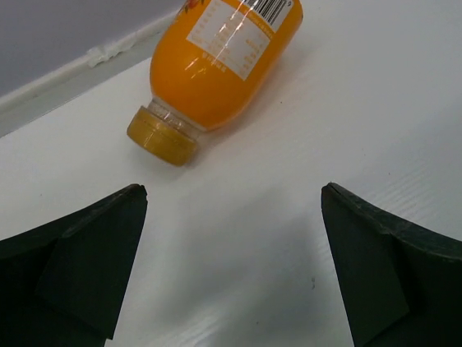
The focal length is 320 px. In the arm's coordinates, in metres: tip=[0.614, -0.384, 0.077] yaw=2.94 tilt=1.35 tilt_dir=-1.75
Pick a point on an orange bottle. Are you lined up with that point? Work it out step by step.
Orange bottle: at (226, 43)
Spot straight below the gripper: (241, 215)
Error right in the picture ≈ -0.001 m
Error up in the picture ≈ 0.070 m
Picture right, in the arm's axes = (cos(yaw), sin(yaw)) = (cos(2.94), sin(2.94)) = (-0.980, 0.200)
Picture up, in the arm's axes = (-sin(yaw), cos(yaw)) = (-0.200, -0.980)
Move = error right × picture right + error up × picture up = -0.001 × (-0.980, 0.200) + 0.070 × (-0.200, -0.980) = (-0.013, -0.069) m
Goal = tip + move = (0.614, -0.384) + (-0.013, -0.069) = (0.601, -0.453) m
Distance to move = √((-0.013)² + (-0.069)²) = 0.070 m
Lined up (within 0.02 m)? 0.070 ≥ 0.02, so no
